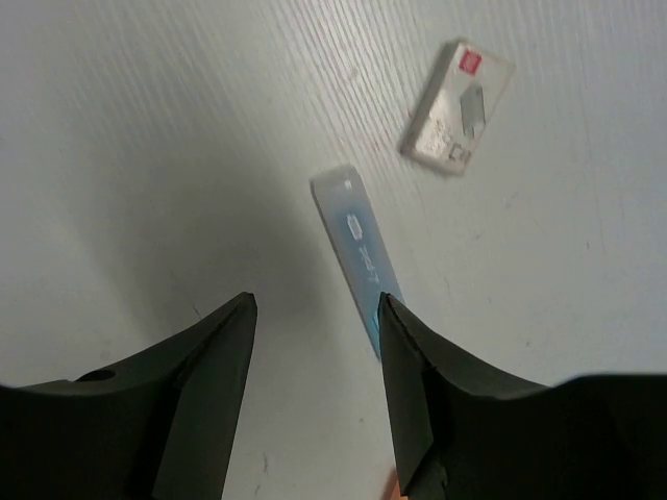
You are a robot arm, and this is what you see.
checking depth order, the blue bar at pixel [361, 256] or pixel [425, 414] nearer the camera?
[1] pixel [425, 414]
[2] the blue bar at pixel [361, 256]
1
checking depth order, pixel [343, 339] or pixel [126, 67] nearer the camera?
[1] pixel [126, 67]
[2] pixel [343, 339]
1
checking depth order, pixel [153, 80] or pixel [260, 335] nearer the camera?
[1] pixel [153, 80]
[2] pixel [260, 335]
1
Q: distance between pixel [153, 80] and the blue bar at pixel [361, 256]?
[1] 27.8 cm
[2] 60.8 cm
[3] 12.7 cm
3
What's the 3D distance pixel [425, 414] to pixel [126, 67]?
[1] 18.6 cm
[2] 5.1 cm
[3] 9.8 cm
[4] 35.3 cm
1
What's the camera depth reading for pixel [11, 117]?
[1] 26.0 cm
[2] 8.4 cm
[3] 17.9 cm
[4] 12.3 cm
3
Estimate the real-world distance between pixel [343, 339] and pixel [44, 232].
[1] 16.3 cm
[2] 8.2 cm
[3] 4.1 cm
1
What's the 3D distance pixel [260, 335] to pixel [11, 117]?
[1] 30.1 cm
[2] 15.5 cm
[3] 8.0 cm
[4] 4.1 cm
2
